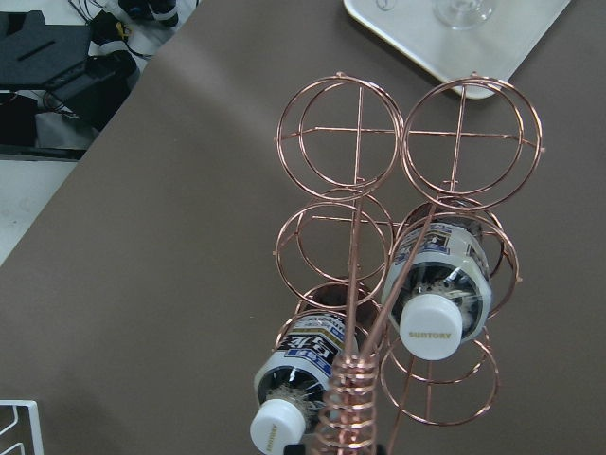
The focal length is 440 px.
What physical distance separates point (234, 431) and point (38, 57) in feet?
1.83

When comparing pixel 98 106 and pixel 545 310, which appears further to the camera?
pixel 98 106

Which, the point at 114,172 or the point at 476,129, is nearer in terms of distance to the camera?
the point at 476,129

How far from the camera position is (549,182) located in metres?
0.51

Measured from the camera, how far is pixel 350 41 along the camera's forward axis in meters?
0.53

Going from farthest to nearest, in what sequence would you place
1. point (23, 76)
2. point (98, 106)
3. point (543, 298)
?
1. point (98, 106)
2. point (23, 76)
3. point (543, 298)

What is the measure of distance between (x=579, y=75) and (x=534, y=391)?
1.204 ft

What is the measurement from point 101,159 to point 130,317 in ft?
0.71

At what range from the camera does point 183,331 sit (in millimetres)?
592

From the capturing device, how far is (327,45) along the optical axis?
53.9 centimetres

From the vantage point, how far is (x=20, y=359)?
637 mm

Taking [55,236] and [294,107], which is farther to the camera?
[55,236]

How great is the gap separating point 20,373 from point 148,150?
38.1 centimetres

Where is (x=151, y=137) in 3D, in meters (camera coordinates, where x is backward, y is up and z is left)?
(-0.583, 0.122, 0.201)

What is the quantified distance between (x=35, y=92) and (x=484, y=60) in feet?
2.17

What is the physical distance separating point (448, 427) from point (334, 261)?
0.25 metres

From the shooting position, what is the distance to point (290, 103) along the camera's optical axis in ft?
1.79

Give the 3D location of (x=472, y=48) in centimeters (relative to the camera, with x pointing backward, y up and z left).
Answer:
(-50.8, 20.9, -19.6)

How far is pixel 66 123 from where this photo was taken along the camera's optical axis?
69.3cm

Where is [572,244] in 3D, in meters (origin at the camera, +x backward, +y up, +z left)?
(-0.504, -0.016, -0.308)

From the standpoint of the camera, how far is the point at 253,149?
56.2 cm

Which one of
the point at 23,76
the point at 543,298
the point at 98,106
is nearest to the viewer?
the point at 543,298

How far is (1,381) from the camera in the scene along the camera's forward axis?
0.65 meters
